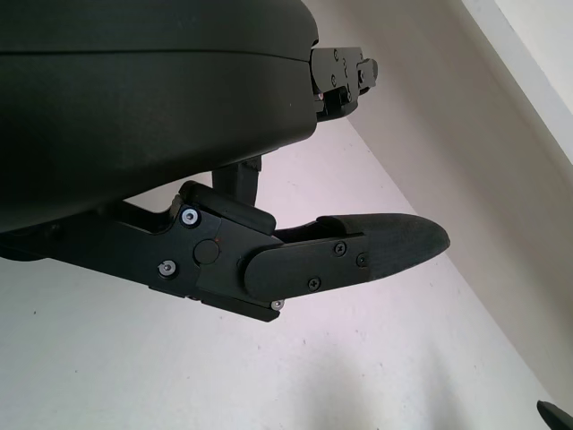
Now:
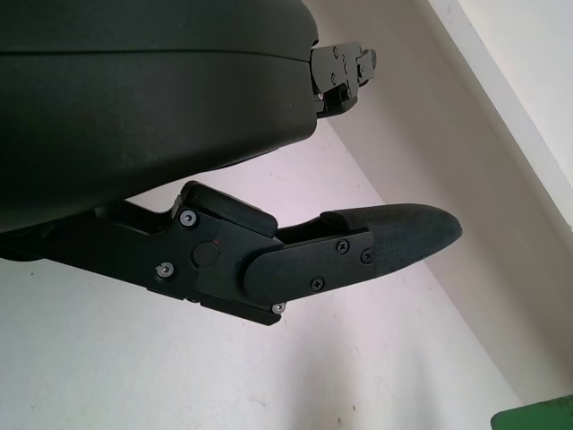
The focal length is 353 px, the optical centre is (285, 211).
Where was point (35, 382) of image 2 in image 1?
out of view
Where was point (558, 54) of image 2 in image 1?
out of view
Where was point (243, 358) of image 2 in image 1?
[257, 383]
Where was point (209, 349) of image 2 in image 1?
[220, 376]
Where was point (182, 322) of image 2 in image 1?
[191, 348]
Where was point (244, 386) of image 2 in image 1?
[259, 414]
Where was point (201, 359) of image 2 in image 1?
[212, 388]
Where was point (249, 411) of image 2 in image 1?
out of view
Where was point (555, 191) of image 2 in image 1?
out of view
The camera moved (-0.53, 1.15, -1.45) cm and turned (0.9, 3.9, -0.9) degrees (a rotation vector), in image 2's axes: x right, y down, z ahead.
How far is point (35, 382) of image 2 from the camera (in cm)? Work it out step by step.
Same point in image 1: out of view, so can't triangulate
Depth: about 12.3 cm
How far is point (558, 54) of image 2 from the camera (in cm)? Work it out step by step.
Same point in image 1: out of view, so can't triangulate
Depth: about 38.6 cm
